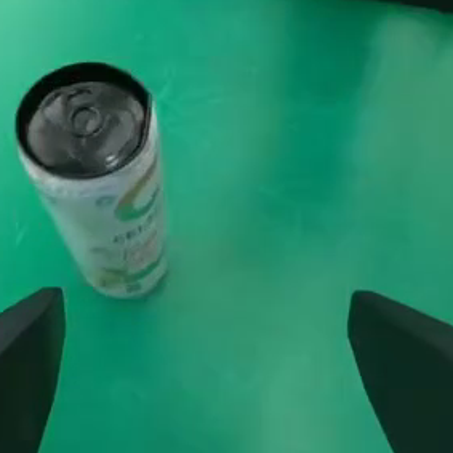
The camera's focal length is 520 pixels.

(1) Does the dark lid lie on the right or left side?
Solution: left
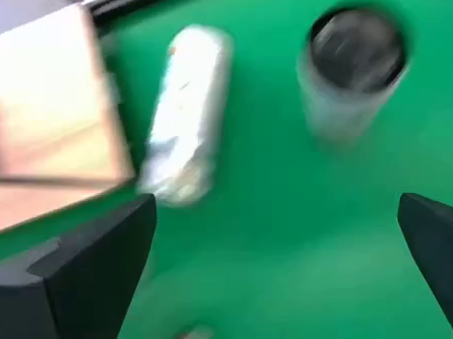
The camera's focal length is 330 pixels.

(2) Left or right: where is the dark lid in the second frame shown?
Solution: right
